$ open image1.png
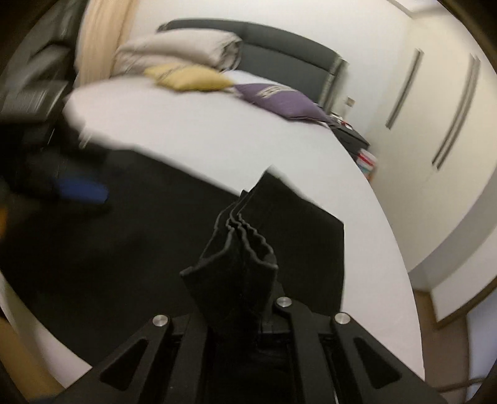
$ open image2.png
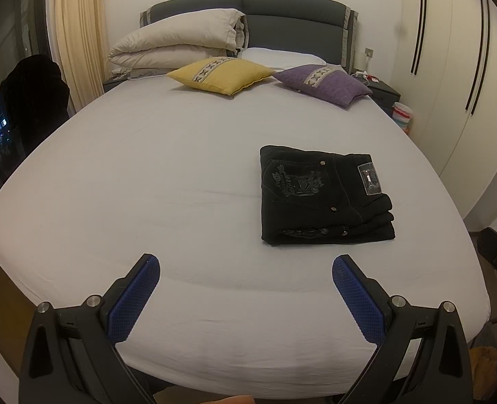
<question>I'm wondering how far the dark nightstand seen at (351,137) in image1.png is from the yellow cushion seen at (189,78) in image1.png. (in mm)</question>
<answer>1331</answer>
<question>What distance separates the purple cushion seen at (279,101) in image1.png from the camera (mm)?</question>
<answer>691</answer>
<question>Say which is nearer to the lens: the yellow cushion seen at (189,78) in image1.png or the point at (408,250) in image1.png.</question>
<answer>yellow cushion seen at (189,78) in image1.png</answer>
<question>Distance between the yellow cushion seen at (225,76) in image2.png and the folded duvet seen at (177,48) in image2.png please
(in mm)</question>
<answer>607</answer>
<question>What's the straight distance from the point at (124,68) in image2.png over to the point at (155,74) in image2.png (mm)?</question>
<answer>280</answer>
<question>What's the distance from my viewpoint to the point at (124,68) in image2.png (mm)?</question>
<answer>999</answer>
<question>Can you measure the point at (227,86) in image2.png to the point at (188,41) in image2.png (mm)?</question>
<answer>621</answer>
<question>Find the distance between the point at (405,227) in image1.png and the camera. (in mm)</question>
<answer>890</answer>
